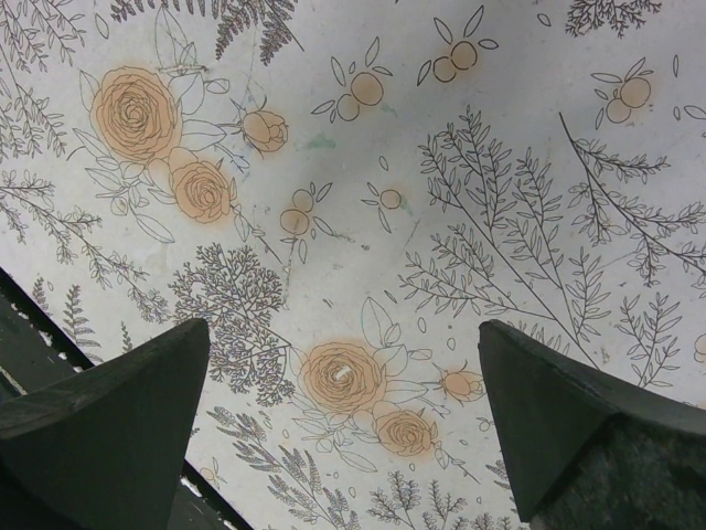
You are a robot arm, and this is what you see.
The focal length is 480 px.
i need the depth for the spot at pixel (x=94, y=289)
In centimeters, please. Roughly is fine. Its depth is about 23 centimeters.
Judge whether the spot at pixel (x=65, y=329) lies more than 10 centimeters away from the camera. yes
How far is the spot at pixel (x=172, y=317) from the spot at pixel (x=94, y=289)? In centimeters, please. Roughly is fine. Looks like 4 centimeters.
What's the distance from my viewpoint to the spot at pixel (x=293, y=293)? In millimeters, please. That's 216 millimeters.
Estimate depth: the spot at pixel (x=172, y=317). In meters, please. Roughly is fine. 0.23 meters, roughly.
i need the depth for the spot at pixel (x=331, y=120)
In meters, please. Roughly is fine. Somewhere near 0.19 meters.
